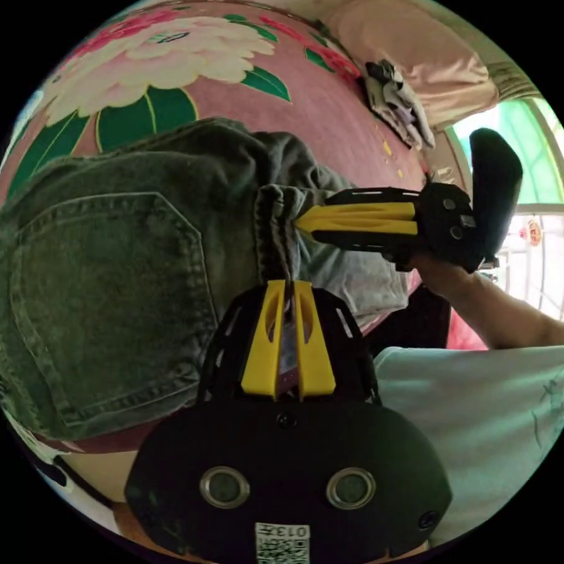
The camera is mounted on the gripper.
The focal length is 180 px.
Seen from the camera, the point at (168, 407) lies at a depth of 11.5 cm.
Seen from the camera, the point at (372, 177) lies at a depth of 33.1 cm.
Seen from the camera, the point at (297, 176) lies at a depth of 17.4 cm.
